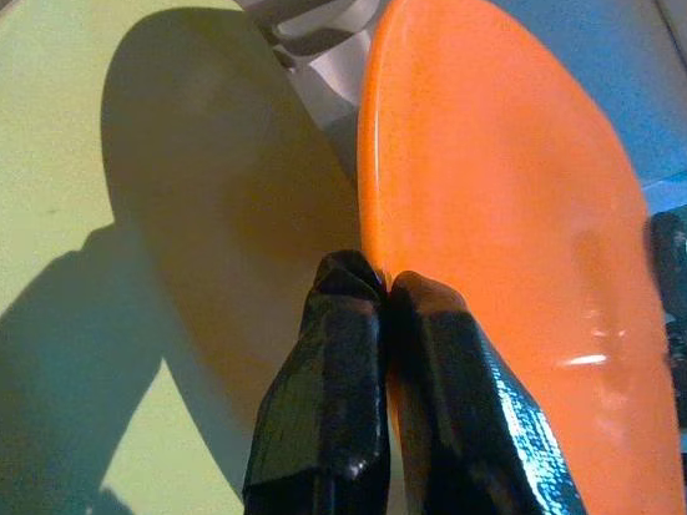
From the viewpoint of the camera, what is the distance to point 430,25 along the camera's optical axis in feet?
0.459

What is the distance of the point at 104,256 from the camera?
0.120m

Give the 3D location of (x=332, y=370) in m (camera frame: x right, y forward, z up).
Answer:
(-0.002, 0.066, -0.015)

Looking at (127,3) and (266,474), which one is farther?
(127,3)

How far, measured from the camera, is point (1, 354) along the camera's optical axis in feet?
0.300

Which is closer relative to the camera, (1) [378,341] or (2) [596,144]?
(1) [378,341]

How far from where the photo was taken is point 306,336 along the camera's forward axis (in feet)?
0.244

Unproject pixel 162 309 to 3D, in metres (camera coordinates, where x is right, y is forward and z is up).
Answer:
(-0.047, 0.130, -0.013)

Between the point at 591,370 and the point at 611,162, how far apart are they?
107 mm

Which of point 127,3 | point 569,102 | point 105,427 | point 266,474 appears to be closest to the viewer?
point 266,474

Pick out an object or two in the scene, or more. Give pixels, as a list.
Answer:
- orange plate [508, 201]

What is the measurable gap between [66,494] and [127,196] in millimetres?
71

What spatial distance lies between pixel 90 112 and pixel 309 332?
9.2 centimetres

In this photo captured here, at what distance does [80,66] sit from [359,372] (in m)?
0.110

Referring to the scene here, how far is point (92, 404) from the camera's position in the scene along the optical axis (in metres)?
0.106

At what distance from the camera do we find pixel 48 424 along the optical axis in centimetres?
9.6

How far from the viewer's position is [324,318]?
0.075 m

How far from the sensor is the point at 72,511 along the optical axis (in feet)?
0.314
